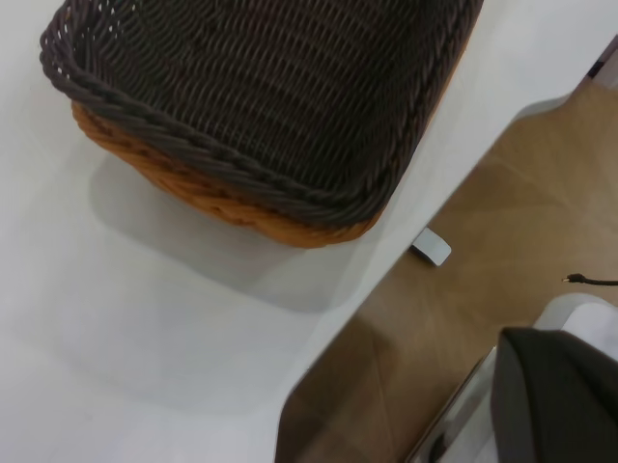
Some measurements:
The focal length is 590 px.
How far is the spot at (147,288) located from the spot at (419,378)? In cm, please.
84.6 cm.

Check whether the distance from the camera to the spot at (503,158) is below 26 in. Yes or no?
No.

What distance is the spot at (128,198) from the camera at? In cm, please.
43.9 cm.

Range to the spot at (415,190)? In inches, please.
18.1 in.

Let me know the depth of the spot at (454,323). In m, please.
1.217 m.

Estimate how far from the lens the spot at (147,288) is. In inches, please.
16.6 in.

